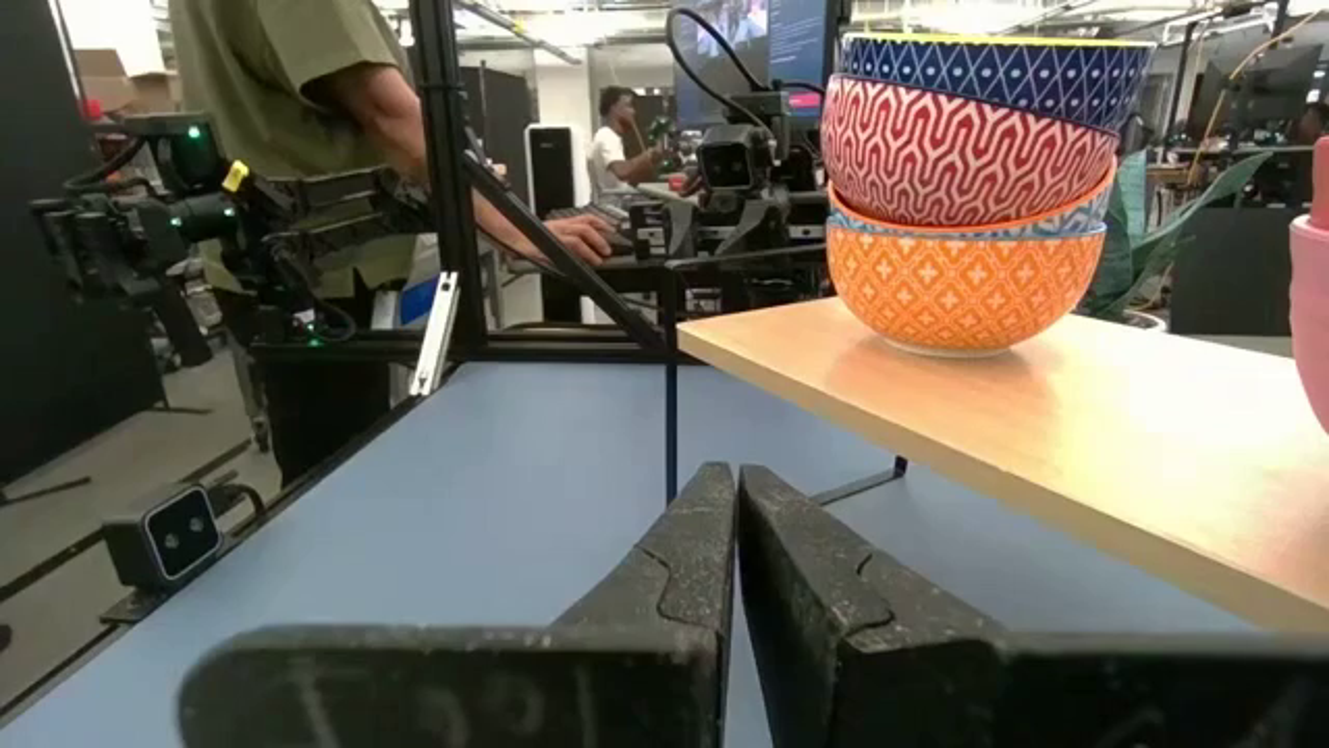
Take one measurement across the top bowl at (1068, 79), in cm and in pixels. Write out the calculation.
Physical span ≈ 10.9 cm
Edges: (842, 65), (1138, 88)
Span in the image = √((1138 − 842)² + (88 − 65)²) = 297 px
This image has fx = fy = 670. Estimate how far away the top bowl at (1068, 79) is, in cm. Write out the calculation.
Distance = focal length × physical span / span in the image = 670 × 10.9 / 297 = 24.6 cm
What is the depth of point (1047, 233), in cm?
26.8
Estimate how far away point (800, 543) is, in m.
0.075
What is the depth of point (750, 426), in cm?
63.3
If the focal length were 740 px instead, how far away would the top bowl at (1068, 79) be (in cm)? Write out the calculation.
Distance = focal length × physical span / span in the image = 740 × 10.9 / 297 = 27.2 cm
